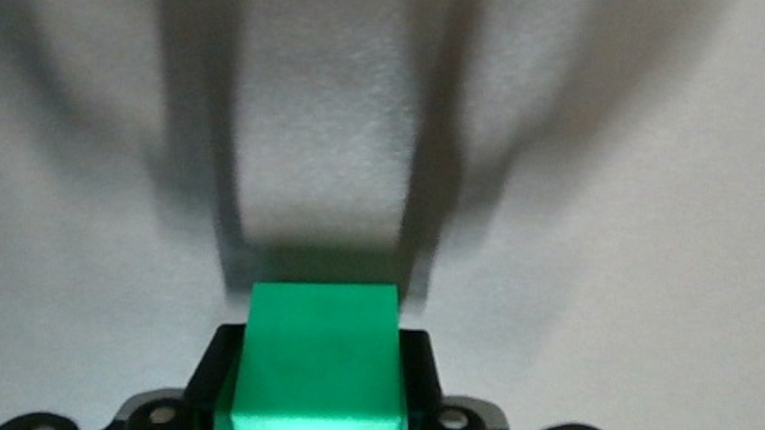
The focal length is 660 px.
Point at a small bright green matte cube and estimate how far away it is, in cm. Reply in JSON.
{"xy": [318, 400], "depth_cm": 12.3}
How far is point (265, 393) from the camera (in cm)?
12.4
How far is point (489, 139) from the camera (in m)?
0.129
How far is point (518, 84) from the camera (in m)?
0.121
